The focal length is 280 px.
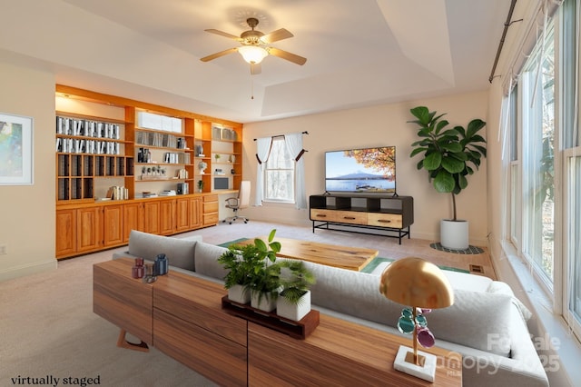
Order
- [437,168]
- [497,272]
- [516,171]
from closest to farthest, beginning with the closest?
[516,171] < [497,272] < [437,168]

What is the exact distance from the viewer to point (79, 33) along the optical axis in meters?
3.28

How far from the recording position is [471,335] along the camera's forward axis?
3.34 ft

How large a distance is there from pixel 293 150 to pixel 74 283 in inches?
190

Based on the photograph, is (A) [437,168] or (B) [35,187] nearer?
(B) [35,187]

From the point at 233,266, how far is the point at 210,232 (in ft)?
16.3

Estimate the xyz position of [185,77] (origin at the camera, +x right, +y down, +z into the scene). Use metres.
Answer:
(-1.74, -1.92, 4.63)

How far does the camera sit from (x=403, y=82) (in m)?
4.69

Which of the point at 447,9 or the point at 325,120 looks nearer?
the point at 447,9

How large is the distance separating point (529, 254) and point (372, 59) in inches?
138

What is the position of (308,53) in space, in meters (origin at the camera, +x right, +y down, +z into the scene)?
(0.27, -2.13, 4.23)

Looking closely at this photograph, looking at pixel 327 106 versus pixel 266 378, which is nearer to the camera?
pixel 266 378

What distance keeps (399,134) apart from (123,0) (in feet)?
15.2

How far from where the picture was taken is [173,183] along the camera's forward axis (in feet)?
20.4

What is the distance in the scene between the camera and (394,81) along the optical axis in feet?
15.6

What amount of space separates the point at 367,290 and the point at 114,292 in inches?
62.7

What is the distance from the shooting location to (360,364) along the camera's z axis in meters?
0.89

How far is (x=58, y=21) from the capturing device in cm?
310

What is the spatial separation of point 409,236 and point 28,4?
20.2 ft

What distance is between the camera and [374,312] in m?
1.19

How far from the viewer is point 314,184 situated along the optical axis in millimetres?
6473

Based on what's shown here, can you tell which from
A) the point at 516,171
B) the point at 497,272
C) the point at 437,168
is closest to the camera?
the point at 516,171

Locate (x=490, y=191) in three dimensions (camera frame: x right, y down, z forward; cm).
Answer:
(303, -3, 421)
